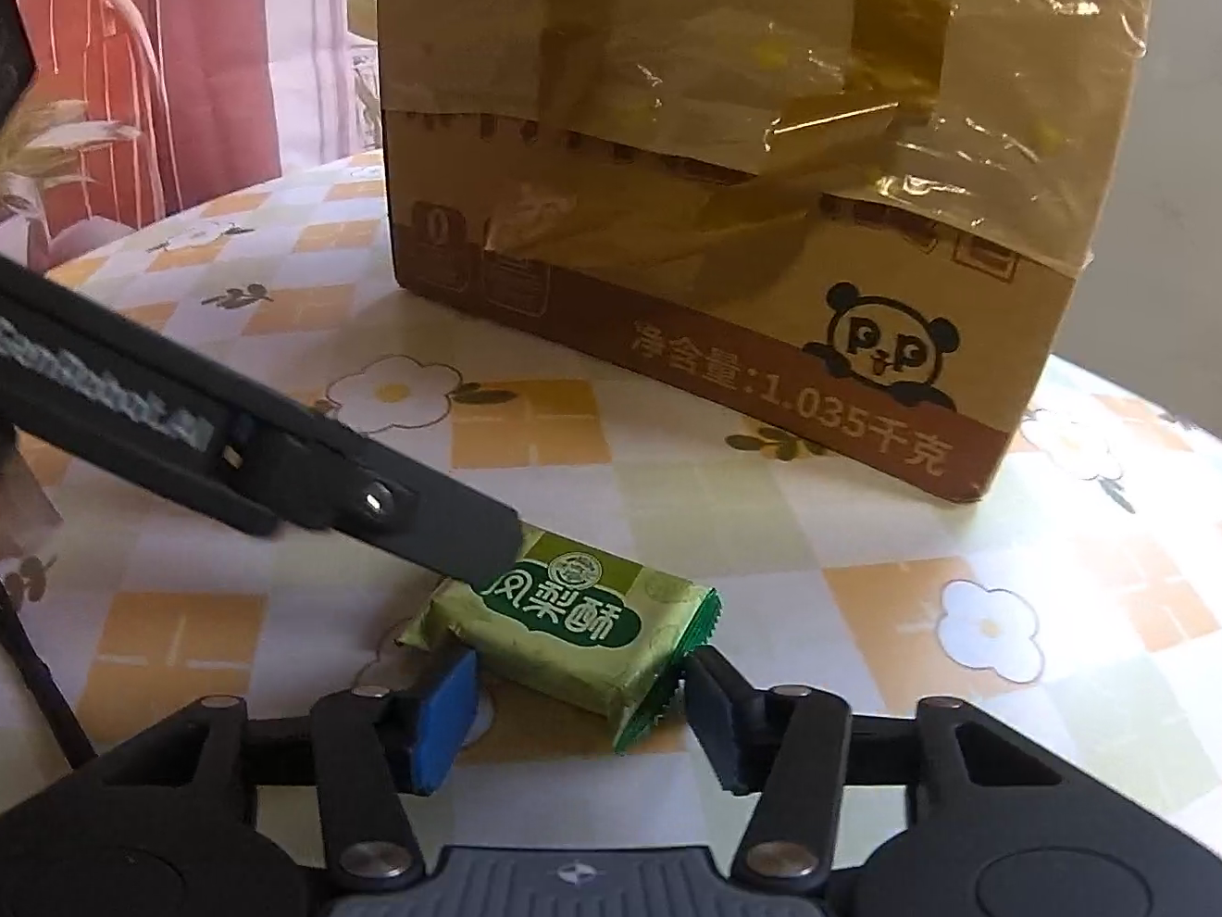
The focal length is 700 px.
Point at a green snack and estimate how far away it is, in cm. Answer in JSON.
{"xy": [584, 625], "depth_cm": 13.9}
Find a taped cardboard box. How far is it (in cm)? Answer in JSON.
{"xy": [785, 149], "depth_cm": 18.6}
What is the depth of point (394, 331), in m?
0.310
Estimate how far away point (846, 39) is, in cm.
15.9
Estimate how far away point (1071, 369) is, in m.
0.326
